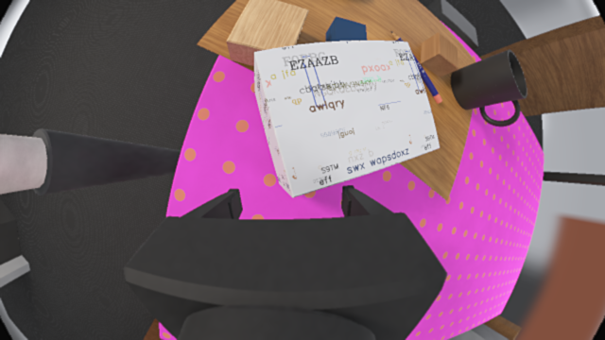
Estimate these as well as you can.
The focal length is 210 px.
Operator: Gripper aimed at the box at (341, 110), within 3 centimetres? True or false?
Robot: false
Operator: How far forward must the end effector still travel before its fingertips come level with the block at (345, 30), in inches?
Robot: 3.3 inches
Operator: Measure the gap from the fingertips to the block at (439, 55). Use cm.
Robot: 25.2 centimetres
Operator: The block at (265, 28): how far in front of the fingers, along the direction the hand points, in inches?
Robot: 2.3 inches
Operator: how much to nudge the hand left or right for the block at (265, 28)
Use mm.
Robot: 24 millimetres to the left
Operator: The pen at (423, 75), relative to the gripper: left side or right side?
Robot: right
